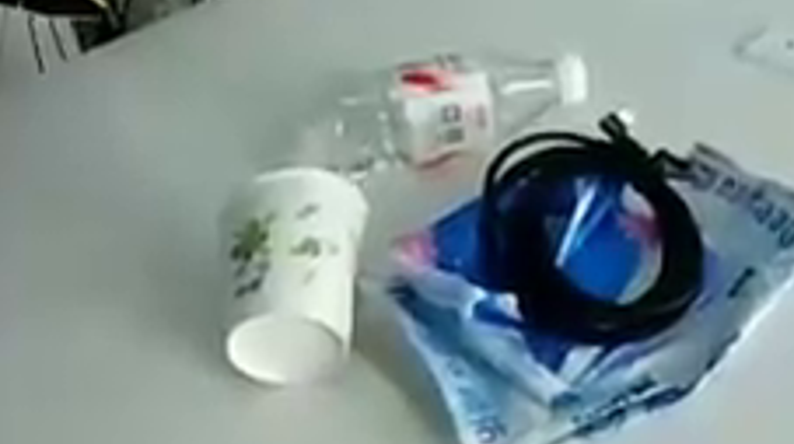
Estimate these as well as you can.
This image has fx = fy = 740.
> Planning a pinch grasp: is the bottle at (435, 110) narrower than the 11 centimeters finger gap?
yes
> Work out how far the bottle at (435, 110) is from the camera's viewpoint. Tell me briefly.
It's roughly 41.2 centimeters from the lens.
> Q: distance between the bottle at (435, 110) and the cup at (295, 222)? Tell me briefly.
Looks like 12.4 centimeters.
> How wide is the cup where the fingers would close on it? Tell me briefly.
Best guess: 5.6 centimeters.
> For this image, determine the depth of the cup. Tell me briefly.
32.2 centimeters.
